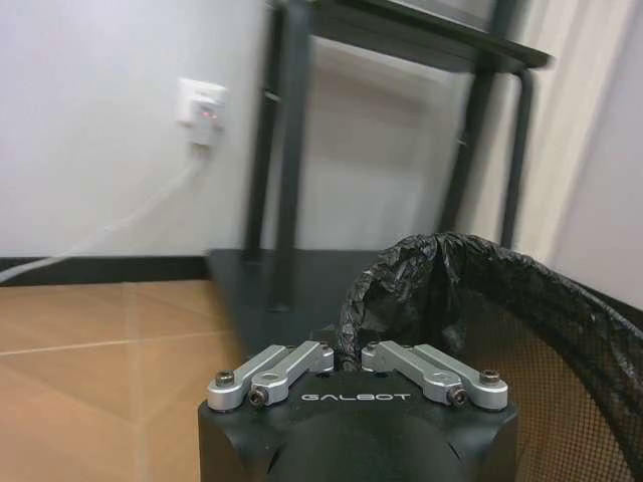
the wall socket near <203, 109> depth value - 30 inches.
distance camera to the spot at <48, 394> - 21 inches.
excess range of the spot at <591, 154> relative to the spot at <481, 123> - 8 inches.
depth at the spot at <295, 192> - 25 inches.
